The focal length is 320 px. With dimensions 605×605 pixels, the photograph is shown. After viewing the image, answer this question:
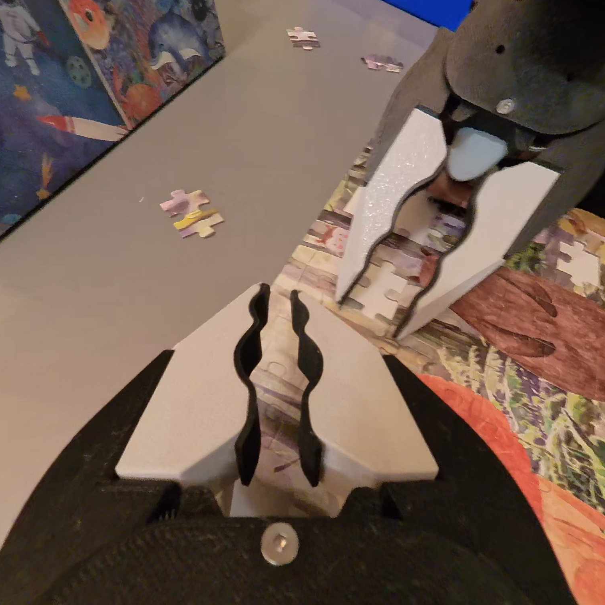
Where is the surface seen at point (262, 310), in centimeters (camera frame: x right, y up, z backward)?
(-1.5, -0.3, -11.6)

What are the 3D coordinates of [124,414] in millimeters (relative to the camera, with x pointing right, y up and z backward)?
(-42, -27, -72)

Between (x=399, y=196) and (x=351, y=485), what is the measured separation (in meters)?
0.143

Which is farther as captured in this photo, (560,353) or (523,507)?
(560,353)

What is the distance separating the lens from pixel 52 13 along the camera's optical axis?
19.5 cm

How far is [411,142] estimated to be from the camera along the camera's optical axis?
166mm

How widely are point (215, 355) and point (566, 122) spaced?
0.171m

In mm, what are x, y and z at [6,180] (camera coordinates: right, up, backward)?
(-175, 72, -187)

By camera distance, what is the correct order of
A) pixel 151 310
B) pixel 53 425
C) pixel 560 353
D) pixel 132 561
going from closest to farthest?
pixel 132 561, pixel 53 425, pixel 151 310, pixel 560 353

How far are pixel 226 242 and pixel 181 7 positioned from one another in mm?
216

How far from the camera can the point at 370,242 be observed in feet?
0.578

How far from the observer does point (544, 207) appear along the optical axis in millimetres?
154

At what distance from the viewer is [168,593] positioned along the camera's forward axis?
1.62 inches

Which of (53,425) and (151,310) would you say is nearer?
(53,425)

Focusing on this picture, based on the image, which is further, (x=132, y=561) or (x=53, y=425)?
(x=53, y=425)

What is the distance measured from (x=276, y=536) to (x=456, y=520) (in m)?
0.032

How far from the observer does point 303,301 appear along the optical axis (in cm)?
12.3

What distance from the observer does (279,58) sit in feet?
1.149

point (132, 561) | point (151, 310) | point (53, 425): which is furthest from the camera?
point (151, 310)

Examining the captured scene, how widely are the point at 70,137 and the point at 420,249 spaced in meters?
0.251

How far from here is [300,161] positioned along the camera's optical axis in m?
0.269

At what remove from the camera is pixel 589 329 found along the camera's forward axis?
0.728ft

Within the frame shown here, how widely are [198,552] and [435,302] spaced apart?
0.156m
